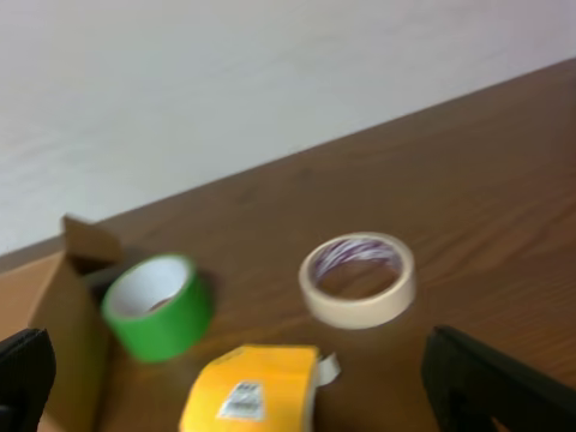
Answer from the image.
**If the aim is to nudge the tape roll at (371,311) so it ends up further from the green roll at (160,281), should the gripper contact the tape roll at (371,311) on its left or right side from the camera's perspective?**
left

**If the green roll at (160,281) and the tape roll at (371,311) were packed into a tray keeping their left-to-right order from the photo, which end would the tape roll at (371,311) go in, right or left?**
right

